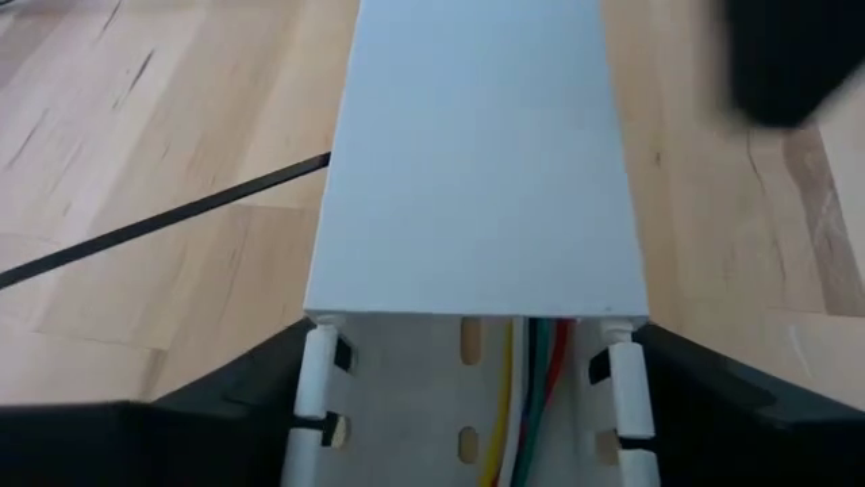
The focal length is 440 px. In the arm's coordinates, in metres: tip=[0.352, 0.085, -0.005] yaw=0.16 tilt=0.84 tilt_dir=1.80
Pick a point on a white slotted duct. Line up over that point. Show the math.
White slotted duct: pixel (411, 403)
Going straight down, the gripper lands at: (476, 324)
Offset right in the image ≈ -0.017 m
Offset up in the image ≈ -0.017 m
Image right, in the arm's axes = (cos(yaw), sin(yaw)) = (cos(0.16), sin(0.16)) = (0.987, 0.159)
Image up, in the arm's axes = (-sin(yaw), cos(yaw)) = (-0.159, 0.987)
Move = offset right × image right + offset up × image up = -0.017 × (0.987, 0.159) + (-0.017) × (-0.159, 0.987) = (-0.014, -0.019) m
Target = tip + move = (0.352, 0.085) + (-0.014, -0.019) = (0.338, 0.066) m
Length of the move = √((-0.014)² + (-0.019)²) = 0.024 m
Already lined up (within 0.02 m)? 0.024 ≥ 0.02, so no
